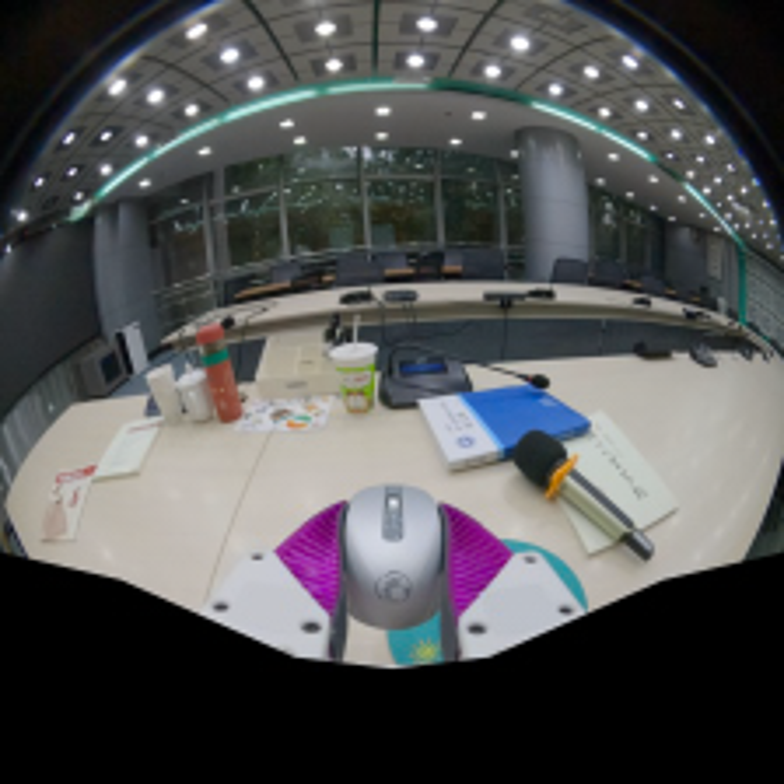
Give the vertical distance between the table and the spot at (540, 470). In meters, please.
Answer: ~0.048 metres.
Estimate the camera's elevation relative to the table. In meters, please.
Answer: ~0.331 metres.
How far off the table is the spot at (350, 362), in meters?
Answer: ~0.120 metres.
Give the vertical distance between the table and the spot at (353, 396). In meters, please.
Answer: ~0.046 metres.
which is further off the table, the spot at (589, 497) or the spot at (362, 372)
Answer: The spot at (362, 372).
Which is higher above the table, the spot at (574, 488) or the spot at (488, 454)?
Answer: The spot at (574, 488).
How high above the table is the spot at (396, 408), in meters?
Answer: ~0.000 metres.
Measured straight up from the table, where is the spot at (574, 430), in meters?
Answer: ~0.031 metres.
